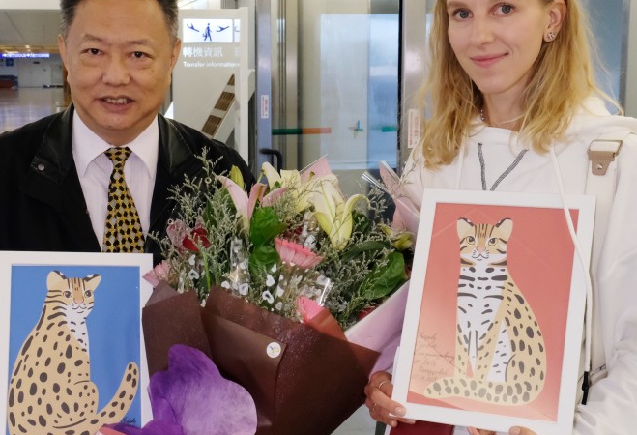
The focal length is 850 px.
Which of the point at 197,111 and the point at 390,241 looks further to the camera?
the point at 197,111

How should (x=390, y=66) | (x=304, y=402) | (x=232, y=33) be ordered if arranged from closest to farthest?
(x=304, y=402), (x=390, y=66), (x=232, y=33)

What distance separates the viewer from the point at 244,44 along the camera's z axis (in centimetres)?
787

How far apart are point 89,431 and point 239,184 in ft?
1.58

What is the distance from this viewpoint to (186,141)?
187 cm

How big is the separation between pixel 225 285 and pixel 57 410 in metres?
0.43

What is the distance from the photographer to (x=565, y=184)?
140 cm

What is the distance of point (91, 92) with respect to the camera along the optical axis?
1.68 metres

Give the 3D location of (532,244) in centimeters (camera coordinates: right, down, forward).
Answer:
(33, 4, 131)

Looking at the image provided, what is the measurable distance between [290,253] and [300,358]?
0.15 m

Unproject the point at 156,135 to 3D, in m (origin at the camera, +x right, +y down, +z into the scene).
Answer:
(-0.35, -0.18, 1.82)

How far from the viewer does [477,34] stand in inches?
57.0

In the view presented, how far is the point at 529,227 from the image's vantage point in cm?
131

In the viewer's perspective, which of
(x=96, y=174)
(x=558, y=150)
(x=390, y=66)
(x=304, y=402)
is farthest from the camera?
(x=390, y=66)

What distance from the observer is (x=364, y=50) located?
6.24m

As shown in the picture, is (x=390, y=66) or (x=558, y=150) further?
(x=390, y=66)

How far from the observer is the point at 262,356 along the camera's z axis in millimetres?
1150

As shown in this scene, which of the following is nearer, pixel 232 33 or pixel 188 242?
pixel 188 242

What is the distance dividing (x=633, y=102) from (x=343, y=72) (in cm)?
318

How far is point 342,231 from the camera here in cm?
127

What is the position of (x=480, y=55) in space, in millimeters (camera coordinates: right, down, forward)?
(282, -281, 1468)

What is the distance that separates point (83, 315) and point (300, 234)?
0.41 metres

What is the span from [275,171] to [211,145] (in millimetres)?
575
